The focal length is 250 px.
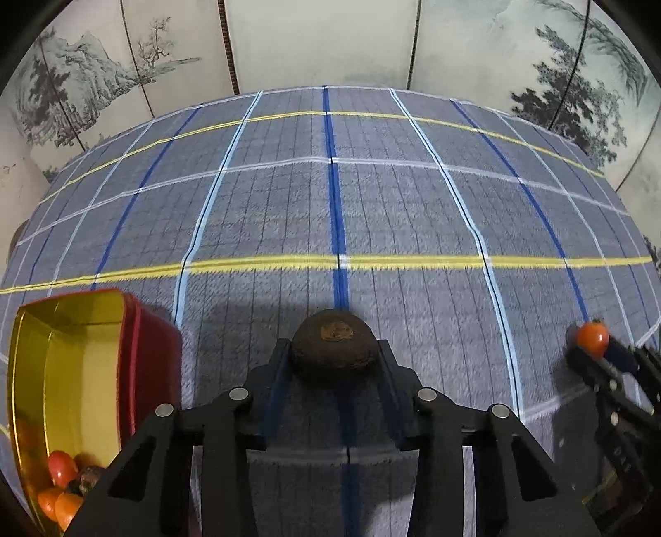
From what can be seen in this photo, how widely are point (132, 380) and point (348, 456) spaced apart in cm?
10.5

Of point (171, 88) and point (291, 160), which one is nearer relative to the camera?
point (291, 160)

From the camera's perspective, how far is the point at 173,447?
0.05m

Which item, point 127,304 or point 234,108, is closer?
point 127,304

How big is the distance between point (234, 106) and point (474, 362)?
0.41 meters

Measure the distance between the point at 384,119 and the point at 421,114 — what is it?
0.07 m

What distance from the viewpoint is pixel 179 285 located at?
0.15m

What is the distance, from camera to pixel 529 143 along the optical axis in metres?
0.27

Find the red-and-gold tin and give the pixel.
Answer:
(83, 372)

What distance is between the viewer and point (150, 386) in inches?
3.50

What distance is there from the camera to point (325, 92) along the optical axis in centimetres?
30.1

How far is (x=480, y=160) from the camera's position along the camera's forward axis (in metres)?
0.22

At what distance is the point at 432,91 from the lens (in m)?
0.55

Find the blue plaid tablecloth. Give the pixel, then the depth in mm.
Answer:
(372, 207), 178 mm

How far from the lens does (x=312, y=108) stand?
267 millimetres

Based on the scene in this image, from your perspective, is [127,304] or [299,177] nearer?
[127,304]

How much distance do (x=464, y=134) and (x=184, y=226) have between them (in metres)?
0.32

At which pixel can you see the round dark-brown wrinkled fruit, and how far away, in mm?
(334, 351), 98 mm

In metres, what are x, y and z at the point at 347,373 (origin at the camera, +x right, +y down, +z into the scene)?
(0.007, 0.038, 0.098)

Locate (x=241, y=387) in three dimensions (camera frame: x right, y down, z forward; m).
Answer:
(-0.031, 0.037, 0.078)
